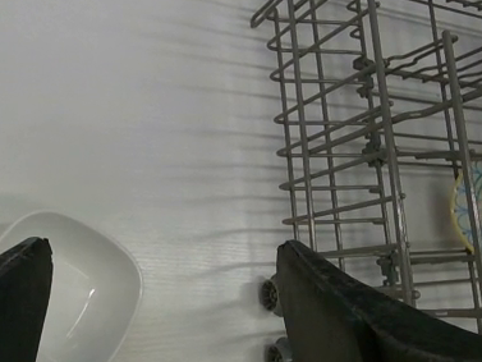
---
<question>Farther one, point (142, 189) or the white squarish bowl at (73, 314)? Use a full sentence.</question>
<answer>In terms of distance to the camera, between point (142, 189) and the white squarish bowl at (73, 314) the larger belongs to point (142, 189).</answer>
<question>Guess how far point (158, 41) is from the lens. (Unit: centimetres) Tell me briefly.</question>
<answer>Point (158, 41) lies at roughly 43cm from the camera.</answer>
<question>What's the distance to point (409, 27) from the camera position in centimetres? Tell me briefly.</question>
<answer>Point (409, 27) is at a depth of 58cm.</answer>
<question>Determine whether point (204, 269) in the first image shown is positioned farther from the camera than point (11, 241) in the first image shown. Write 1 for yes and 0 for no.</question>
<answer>1</answer>
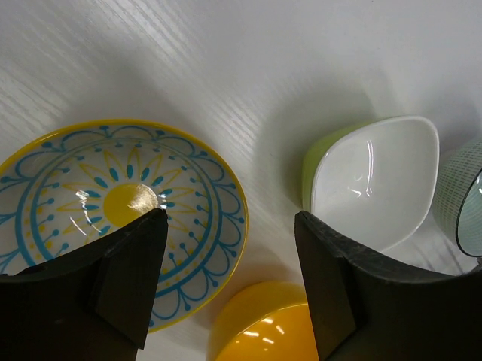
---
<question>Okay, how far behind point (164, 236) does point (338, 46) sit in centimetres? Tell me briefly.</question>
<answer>The front-to-back separation from point (164, 236) back to point (338, 46) is 4cm.</answer>
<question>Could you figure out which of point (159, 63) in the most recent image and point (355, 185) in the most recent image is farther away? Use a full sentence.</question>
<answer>Of point (159, 63) in the most recent image and point (355, 185) in the most recent image, the one farther from the camera is point (355, 185) in the most recent image.</answer>
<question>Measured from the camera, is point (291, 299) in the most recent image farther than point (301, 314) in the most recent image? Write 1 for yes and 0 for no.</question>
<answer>0</answer>
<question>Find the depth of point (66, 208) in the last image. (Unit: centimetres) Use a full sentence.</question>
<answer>The range from the camera to point (66, 208) in the last image is 17cm.</answer>
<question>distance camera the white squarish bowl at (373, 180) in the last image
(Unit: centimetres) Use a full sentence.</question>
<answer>The distance between the camera and the white squarish bowl at (373, 180) in the last image comes out to 24cm.</answer>
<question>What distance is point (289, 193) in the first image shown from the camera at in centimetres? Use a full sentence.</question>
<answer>The depth of point (289, 193) in the first image shown is 47cm.</answer>
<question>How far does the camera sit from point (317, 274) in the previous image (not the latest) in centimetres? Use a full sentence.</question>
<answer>The camera is separated from point (317, 274) in the previous image (not the latest) by 11cm.</answer>
